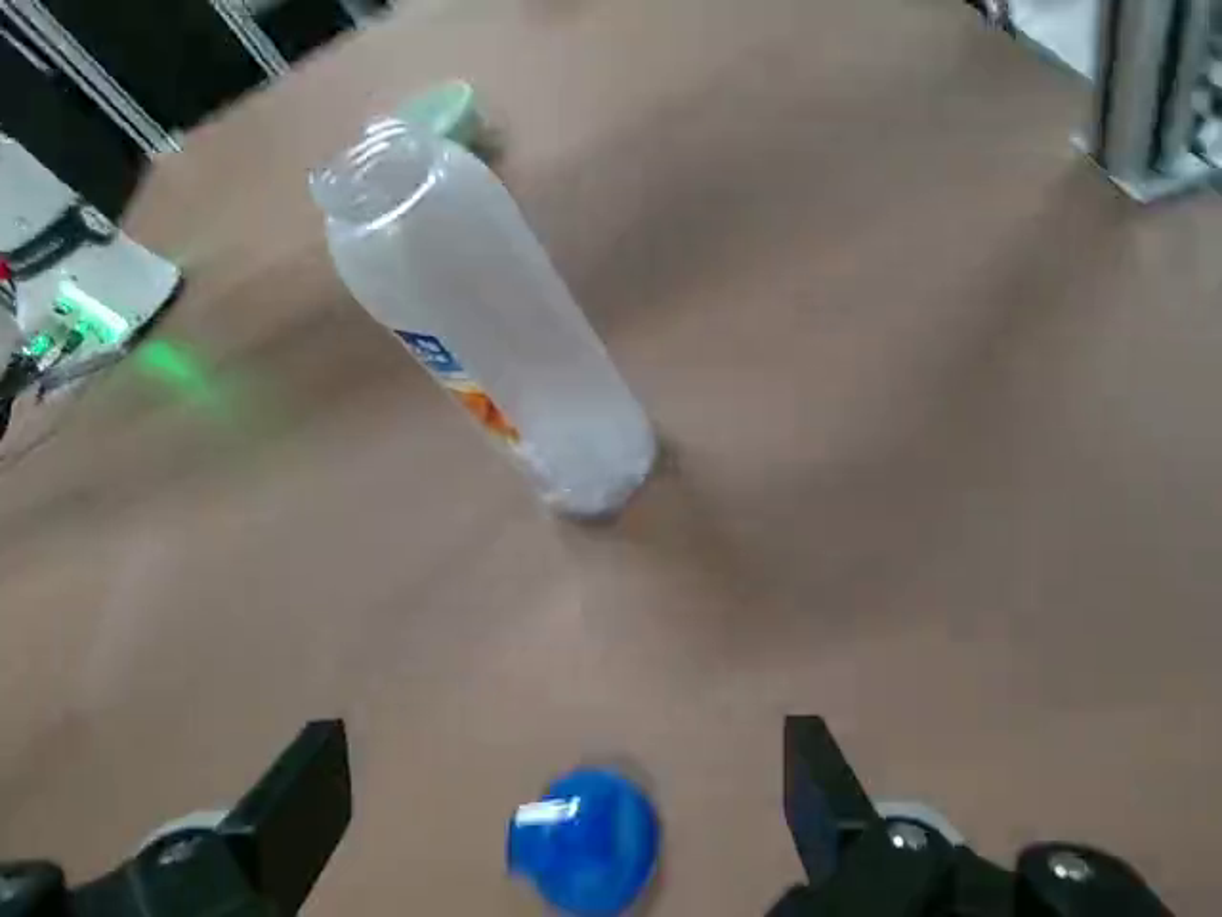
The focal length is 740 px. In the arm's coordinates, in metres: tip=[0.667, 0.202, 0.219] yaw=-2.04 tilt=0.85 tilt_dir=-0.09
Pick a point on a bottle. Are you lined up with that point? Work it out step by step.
Bottle: at (434, 249)
Going straight down, the gripper lands at: (795, 870)
Error right in the image ≈ -0.083 m
Error up in the image ≈ 0.223 m
Image right, in the arm's axes = (cos(yaw), sin(yaw)) = (cos(-2.04), sin(-2.04)) = (-0.452, -0.892)
Image up, in the arm's axes = (-sin(yaw), cos(yaw)) = (0.892, -0.452)
Move = error right × image right + error up × image up = -0.083 × (-0.452, -0.892) + 0.223 × (0.892, -0.452) = (0.236, -0.027) m
Goal = tip + move = (0.667, 0.202) + (0.236, -0.027) = (0.903, 0.175) m
Distance to move = √(0.236² + (-0.027)²) = 0.238 m
Lined up (within 0.02 m)? 0.238 ≥ 0.02, so no
